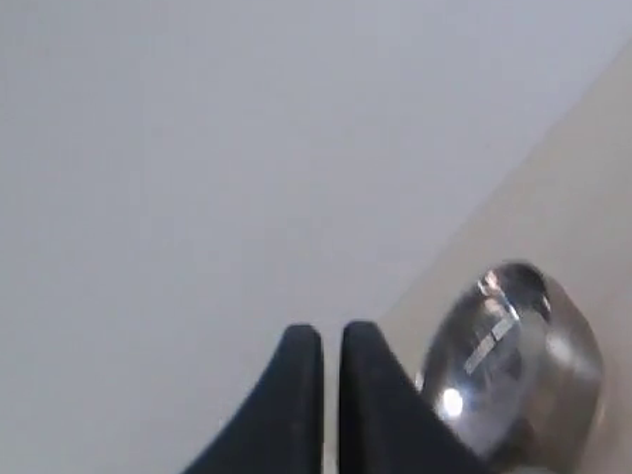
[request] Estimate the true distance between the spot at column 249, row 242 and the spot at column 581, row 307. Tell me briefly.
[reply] 385 millimeters or so.
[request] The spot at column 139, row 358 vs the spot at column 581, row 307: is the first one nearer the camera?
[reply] No
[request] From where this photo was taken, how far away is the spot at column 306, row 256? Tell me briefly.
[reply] Maybe 768 millimeters.
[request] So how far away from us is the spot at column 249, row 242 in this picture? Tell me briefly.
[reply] Somewhere near 765 millimeters.
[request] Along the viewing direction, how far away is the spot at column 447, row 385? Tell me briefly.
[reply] 474 millimeters.
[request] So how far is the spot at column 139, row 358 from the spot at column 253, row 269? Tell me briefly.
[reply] 207 millimeters or so.
